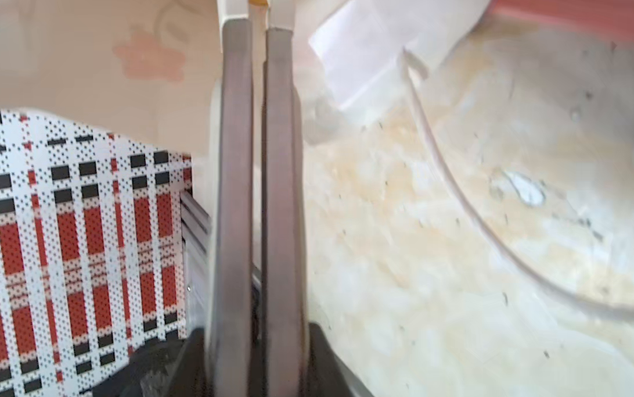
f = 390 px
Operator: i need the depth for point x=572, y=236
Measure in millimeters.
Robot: The camera is 165 mm from point x=572, y=236.
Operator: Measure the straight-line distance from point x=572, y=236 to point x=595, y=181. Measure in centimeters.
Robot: Somewhere around 2.1 cm.
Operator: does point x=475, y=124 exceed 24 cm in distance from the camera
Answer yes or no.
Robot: No
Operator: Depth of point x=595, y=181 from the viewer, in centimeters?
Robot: Maybe 15.5 cm.
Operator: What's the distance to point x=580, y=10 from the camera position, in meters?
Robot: Its depth is about 0.136 m.
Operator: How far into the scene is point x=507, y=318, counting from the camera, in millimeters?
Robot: The depth is 195 mm.
